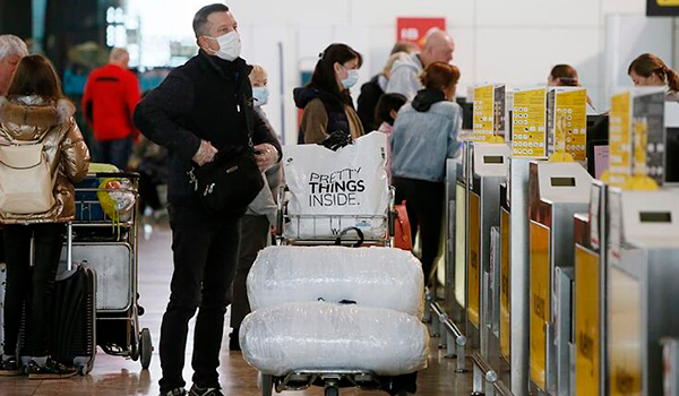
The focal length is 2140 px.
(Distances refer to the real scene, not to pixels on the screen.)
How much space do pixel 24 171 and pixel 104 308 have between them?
100cm

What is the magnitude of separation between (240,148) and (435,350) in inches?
132

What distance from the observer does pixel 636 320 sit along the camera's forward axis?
546cm

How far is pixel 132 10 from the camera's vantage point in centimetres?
2717

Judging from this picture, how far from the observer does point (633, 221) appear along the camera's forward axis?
5.52 meters

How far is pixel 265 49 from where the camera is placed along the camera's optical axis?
22.4 m

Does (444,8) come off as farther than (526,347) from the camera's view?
Yes

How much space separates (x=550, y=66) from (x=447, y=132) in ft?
32.8

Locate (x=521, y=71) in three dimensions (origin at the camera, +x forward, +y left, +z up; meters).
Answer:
(23.03, -1.96, 1.36)

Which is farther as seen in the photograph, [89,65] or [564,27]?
[89,65]

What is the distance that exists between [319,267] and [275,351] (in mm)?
627

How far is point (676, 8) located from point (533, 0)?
46.7ft

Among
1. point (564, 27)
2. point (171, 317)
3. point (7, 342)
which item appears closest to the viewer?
point (171, 317)

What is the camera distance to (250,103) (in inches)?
363

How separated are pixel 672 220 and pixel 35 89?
5278 mm

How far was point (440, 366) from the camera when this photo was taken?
11.1 metres

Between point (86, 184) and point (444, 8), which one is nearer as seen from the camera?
point (86, 184)

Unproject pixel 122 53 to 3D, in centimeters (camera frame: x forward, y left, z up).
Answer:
(2197, 223, 148)

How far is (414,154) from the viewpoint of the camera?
13.1 metres

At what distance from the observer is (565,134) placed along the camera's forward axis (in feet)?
26.9

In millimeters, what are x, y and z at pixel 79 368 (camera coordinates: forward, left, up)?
(10555, 1281, -840)

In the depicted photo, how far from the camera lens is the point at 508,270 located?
26.8ft

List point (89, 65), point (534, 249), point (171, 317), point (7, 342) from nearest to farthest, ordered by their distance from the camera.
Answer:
point (534, 249) → point (171, 317) → point (7, 342) → point (89, 65)
